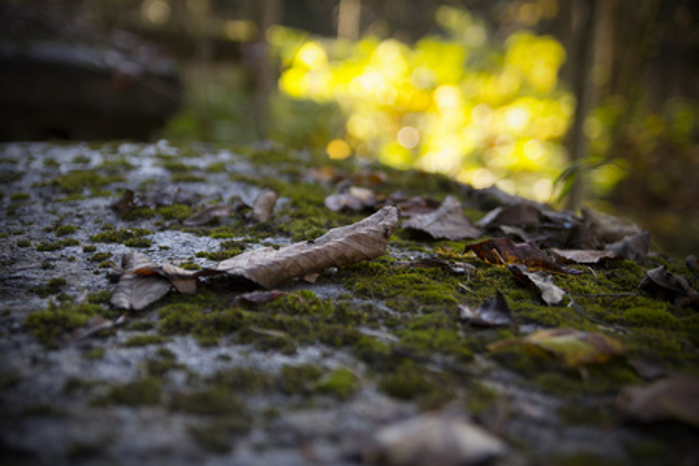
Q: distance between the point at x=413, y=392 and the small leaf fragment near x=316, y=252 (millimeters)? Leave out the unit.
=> 85
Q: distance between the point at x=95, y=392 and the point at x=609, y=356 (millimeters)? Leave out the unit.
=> 150
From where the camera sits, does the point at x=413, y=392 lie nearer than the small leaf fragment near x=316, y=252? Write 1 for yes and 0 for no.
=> 1
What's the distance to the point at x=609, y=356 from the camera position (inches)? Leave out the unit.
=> 7.7
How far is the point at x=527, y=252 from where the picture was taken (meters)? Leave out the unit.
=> 0.280
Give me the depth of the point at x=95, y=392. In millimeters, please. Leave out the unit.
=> 177
